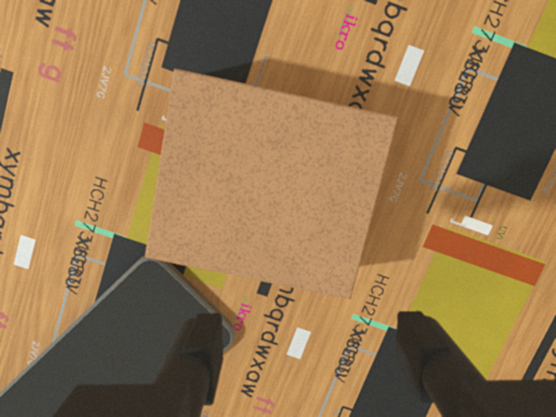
Check if the point at [392, 214] is closer to camera than the box at [267, 183]. nope
Check if the point at [38, 160] is closer to camera than the point at [239, 216]. nope
Estimate depth: the point at [111, 29]. 9.3 in
What depth does the camera see the phone at [112, 340] at? 10.4 in
